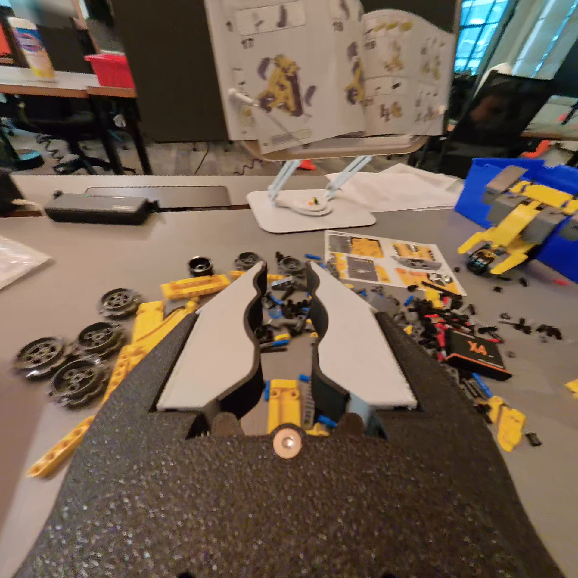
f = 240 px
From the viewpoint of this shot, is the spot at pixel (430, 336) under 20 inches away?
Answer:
Yes
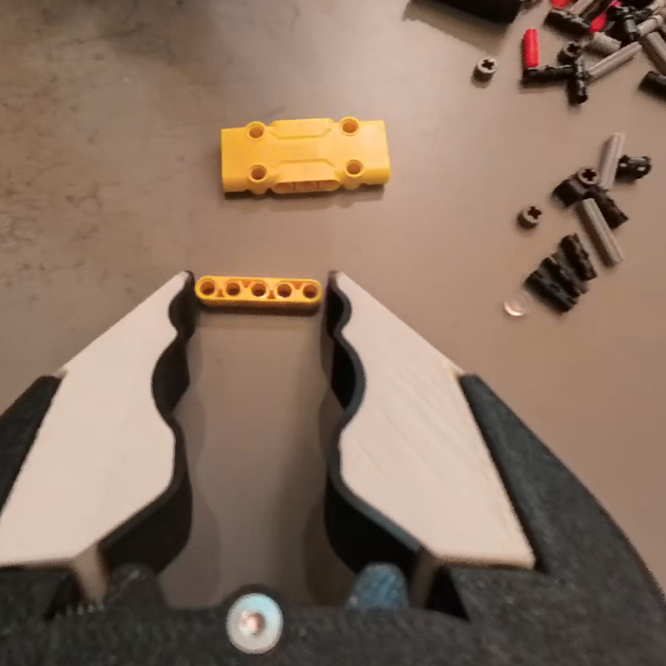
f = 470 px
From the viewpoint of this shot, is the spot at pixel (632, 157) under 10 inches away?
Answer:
Yes
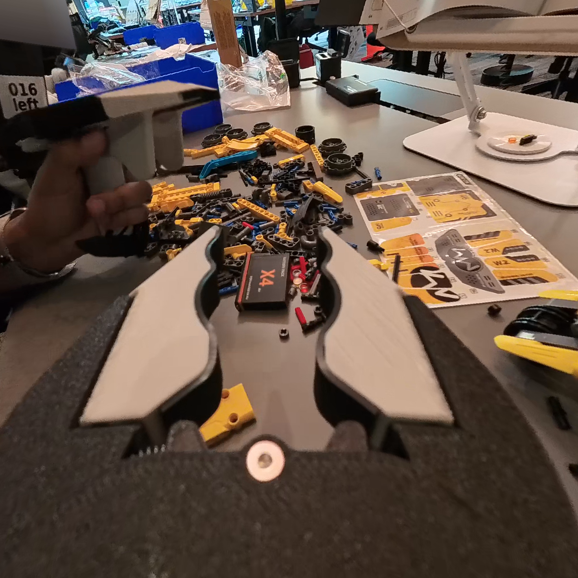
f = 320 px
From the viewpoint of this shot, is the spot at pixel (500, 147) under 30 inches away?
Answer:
Yes
